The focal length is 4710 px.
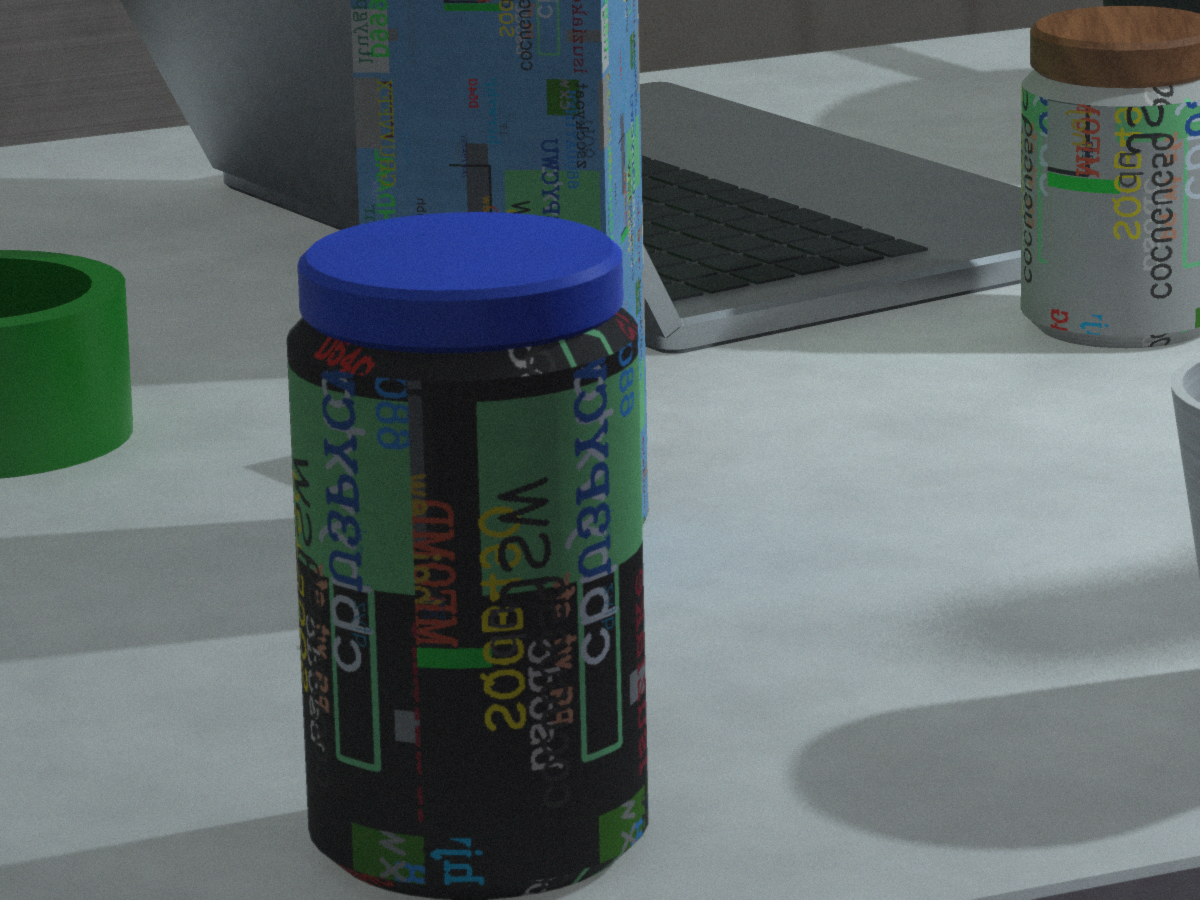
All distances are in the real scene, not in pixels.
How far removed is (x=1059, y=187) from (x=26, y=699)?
0.45m

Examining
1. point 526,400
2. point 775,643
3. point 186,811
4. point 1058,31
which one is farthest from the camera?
point 1058,31

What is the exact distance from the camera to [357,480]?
3.570 feet

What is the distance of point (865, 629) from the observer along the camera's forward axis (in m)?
1.30

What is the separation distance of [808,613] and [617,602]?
208mm

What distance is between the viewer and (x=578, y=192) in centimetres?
129.6

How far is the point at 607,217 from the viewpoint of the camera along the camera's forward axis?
1.30 meters

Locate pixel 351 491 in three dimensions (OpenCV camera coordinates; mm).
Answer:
(-57, 10, 1090)

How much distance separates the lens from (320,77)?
1652 millimetres

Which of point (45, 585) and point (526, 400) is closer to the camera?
point (526, 400)

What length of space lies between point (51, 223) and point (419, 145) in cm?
48.1

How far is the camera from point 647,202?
5.609 feet

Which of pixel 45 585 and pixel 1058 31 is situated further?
pixel 1058 31

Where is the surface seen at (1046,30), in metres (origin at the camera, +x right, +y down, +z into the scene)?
(0.147, -0.138, 1.548)

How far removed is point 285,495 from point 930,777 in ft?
1.00

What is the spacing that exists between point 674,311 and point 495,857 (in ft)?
1.55

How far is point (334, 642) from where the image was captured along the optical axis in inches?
43.59

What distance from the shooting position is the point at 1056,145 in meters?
1.54

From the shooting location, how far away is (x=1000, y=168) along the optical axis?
1801 mm

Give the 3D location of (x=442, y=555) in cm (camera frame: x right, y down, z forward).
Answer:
(-3.6, 2.4, 108.6)

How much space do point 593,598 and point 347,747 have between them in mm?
69

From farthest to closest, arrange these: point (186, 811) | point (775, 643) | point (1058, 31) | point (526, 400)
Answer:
1. point (1058, 31)
2. point (775, 643)
3. point (186, 811)
4. point (526, 400)

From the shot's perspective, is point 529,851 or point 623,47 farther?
point 623,47
